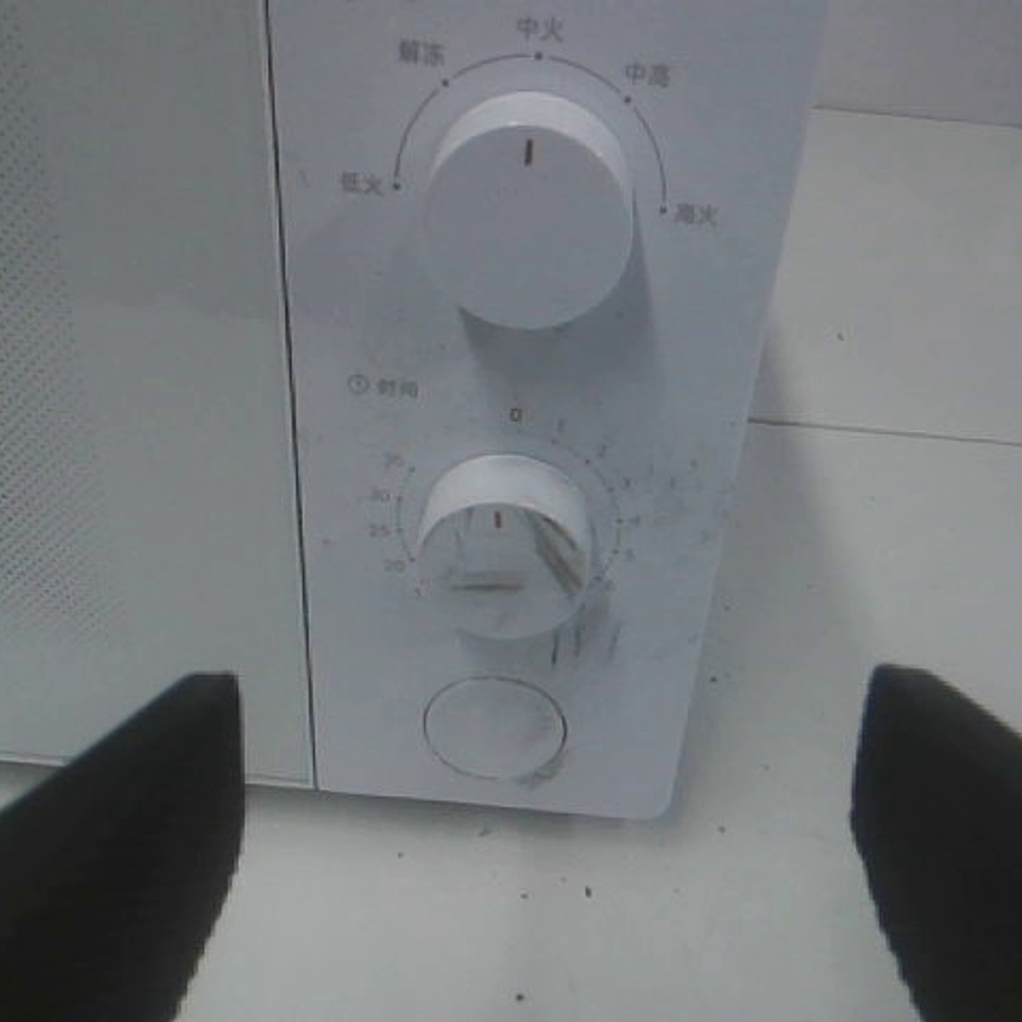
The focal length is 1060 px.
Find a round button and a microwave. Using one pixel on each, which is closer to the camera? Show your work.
Round button: at (531, 186), depth ~ 17.6 cm
Microwave: at (318, 335), depth ~ 21.1 cm
Compare the depths: 17.6 < 21.1
Closer: round button
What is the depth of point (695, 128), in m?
0.186
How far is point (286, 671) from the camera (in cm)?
26.1
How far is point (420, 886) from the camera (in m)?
0.279
